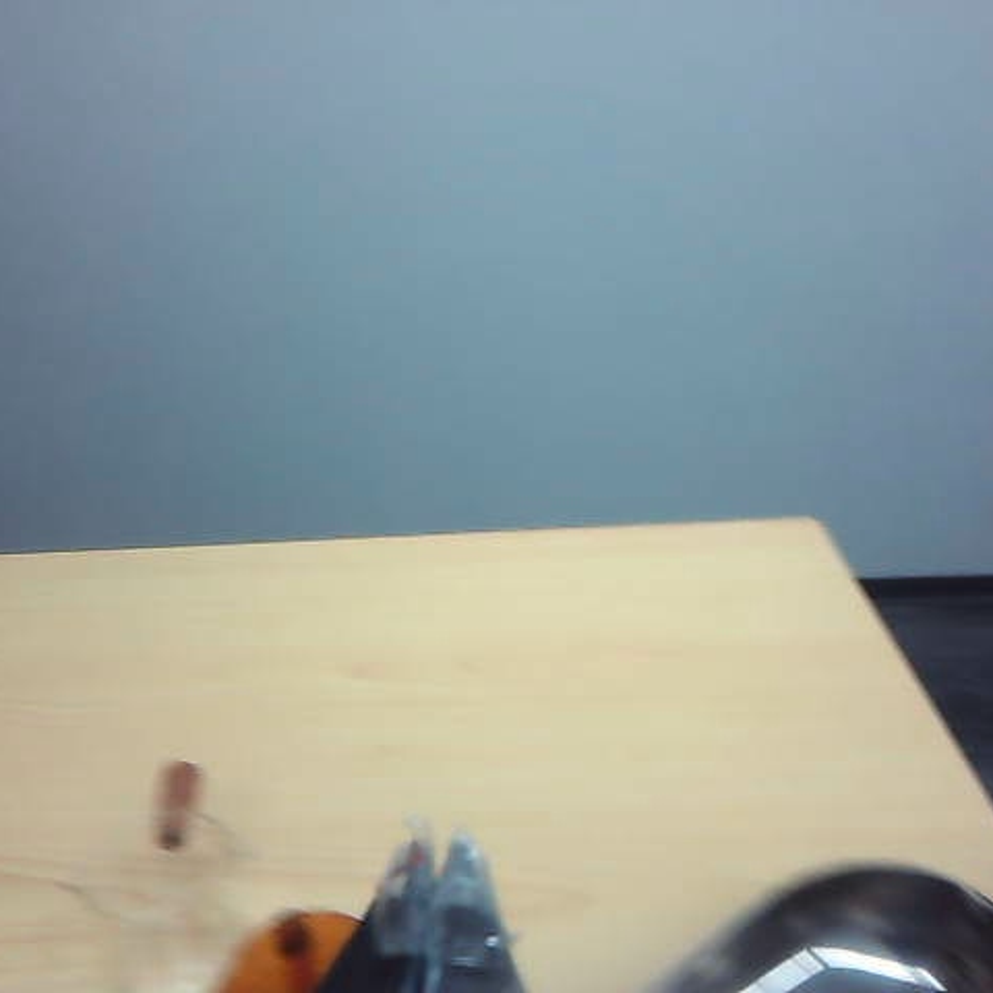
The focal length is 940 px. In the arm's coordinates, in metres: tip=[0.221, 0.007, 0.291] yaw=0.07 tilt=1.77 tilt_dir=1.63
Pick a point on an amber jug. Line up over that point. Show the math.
Amber jug: at (286, 956)
Where the gripper would land: below the image
Offset right in the image ≈ -0.096 m
Offset up in the image ≈ 0.186 m
Image right, in the arm's axes = (cos(yaw), sin(yaw)) = (cos(0.07), sin(0.07)) = (0.998, 0.070)
Image up, in the arm's axes = (-sin(yaw), cos(yaw)) = (-0.070, 0.998)
Move = offset right * image right + offset up * image up = -0.096 * (0.998, 0.070) + 0.186 * (-0.070, 0.998) = (-0.109, 0.179) m
Target = tip + move = (0.221, 0.007) + (-0.109, 0.179) = (0.112, 0.186) m
Length of the move = sqrt((-0.109)^2 + 0.179^2) = 0.210 m
Lined up to begin with (within 0.02 m)? 0.210 >= 0.02, so no
